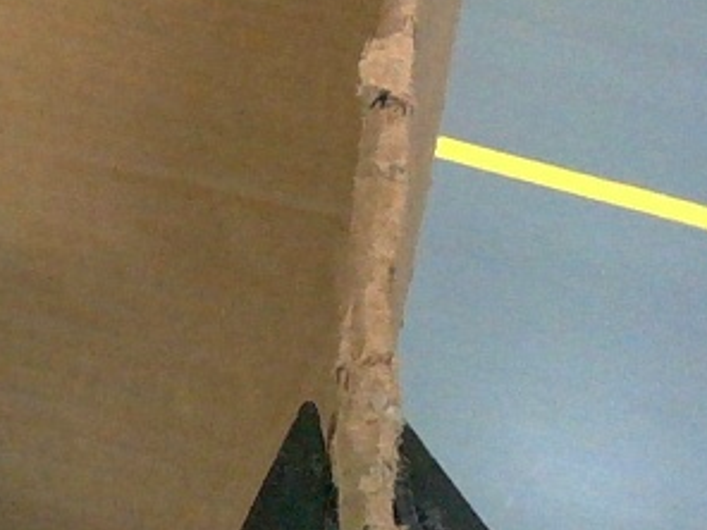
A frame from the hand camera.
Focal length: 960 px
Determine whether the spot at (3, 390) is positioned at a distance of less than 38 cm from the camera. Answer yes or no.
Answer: Yes
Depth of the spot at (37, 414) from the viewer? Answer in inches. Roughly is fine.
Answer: 11 in
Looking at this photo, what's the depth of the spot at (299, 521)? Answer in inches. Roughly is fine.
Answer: 3 in
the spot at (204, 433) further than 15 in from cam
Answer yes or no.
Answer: No
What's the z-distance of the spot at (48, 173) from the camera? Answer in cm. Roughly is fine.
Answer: 30 cm
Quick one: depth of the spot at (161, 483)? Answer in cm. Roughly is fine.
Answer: 26 cm
